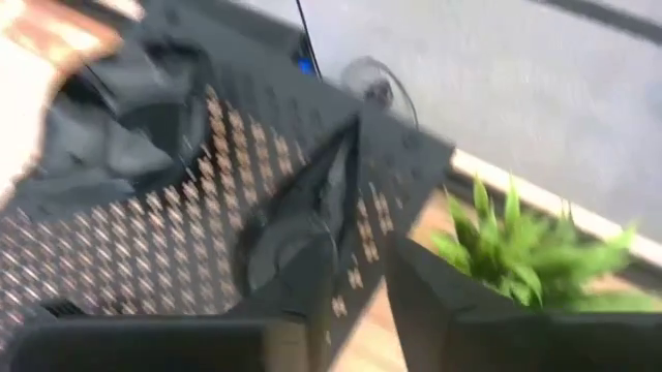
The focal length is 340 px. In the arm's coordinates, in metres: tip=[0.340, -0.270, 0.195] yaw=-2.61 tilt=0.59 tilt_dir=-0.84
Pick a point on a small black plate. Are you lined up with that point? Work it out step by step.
Small black plate: at (293, 240)
Going straight down, the gripper lands at: (365, 250)
Offset right in the picture: about -0.035 m
Offset up in the picture: about 0.004 m
Picture right, in the arm's axes = (cos(yaw), sin(yaw)) = (cos(-2.61), sin(-2.61)) = (-0.862, -0.507)
Picture up, in the arm's axes = (-sin(yaw), cos(yaw)) = (0.507, -0.862)
Move = offset right * picture right + offset up * picture up = -0.035 * (-0.862, -0.507) + 0.004 * (0.507, -0.862) = (0.032, 0.014) m
Goal = tip + move = (0.340, -0.270) + (0.032, 0.014) = (0.372, -0.256) m
Length of the move = sqrt(0.032^2 + 0.014^2) = 0.035 m
Lined up (within 0.02 m)? 0.035 >= 0.02, so no
